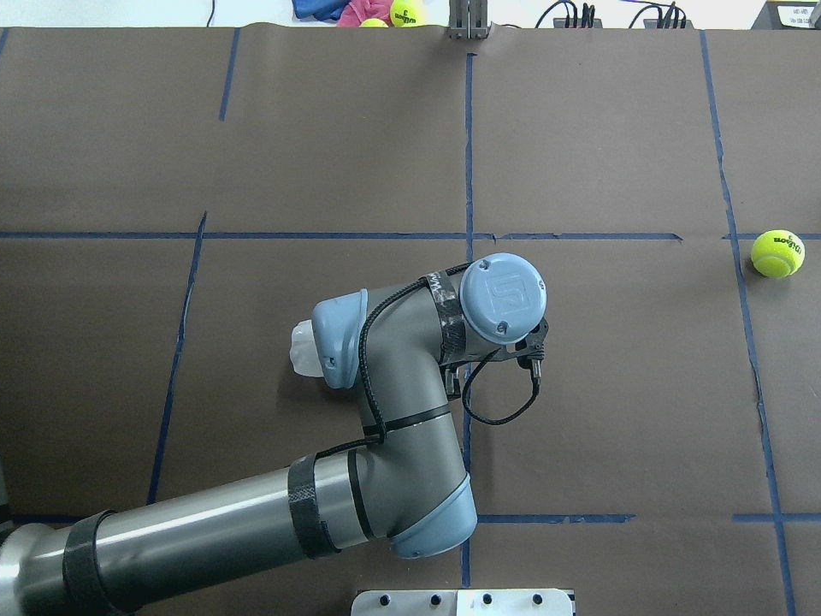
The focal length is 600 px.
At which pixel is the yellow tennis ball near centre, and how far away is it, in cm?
(778, 254), 82.5 cm
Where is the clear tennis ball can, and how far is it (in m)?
(303, 352), 0.766 m
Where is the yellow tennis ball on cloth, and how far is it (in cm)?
(403, 13), 111.9 cm
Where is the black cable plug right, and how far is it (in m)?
(674, 18), 1.124 m
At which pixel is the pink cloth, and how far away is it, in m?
(355, 12), 1.159 m
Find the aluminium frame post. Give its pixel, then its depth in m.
(468, 19), 0.990 m
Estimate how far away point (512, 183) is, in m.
0.935
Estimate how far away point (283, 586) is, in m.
0.727
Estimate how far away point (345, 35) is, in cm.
103.1
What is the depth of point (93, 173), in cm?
93.2
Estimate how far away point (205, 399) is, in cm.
80.4
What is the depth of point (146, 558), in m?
0.448
